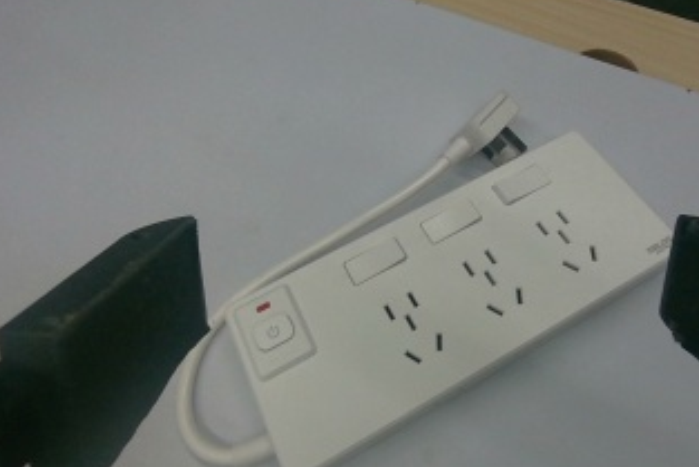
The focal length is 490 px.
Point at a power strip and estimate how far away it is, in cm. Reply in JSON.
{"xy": [398, 320], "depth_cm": 22.6}
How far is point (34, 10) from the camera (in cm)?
40.5
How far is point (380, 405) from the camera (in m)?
0.209
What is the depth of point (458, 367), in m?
0.214
